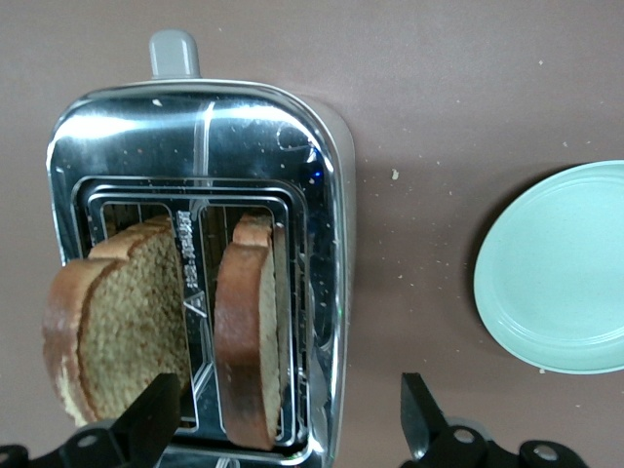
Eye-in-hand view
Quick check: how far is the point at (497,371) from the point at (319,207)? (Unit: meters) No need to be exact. About 0.32 meters
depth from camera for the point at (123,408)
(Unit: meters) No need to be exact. About 0.19 meters
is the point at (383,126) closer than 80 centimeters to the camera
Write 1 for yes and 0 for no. 1
